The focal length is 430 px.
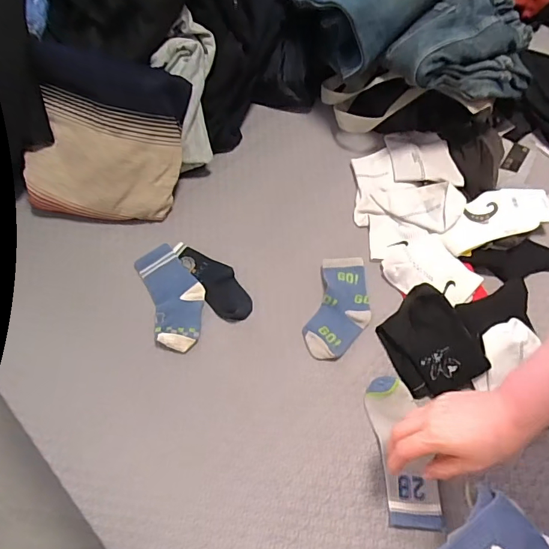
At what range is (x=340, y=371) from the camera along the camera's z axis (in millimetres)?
588

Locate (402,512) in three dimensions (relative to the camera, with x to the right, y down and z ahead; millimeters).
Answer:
(150, 279, 504)

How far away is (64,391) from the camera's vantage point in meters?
0.60

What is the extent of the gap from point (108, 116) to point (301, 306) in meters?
0.41

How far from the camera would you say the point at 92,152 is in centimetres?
66.9

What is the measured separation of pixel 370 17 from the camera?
2.159 ft

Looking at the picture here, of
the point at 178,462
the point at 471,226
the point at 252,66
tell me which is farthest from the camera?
the point at 252,66

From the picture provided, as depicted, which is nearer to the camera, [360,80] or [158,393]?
[158,393]

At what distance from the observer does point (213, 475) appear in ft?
1.74

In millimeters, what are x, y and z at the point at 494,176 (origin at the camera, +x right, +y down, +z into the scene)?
(372, -165, 725)

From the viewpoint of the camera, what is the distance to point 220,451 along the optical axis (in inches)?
21.50

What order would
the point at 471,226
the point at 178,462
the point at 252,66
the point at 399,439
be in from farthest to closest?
the point at 252,66, the point at 471,226, the point at 178,462, the point at 399,439

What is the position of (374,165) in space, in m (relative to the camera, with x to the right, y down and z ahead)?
(0.177, -0.193, 0.759)

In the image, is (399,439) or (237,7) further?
(237,7)

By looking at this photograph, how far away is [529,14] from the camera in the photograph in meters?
0.91

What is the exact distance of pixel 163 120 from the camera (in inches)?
26.28

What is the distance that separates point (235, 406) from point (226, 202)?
34.6 centimetres

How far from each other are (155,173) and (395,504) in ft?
1.87

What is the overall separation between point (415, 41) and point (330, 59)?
6.36 inches

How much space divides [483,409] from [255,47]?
0.63m

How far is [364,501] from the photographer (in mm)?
510

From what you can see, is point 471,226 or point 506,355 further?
point 471,226

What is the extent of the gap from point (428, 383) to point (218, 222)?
404 mm
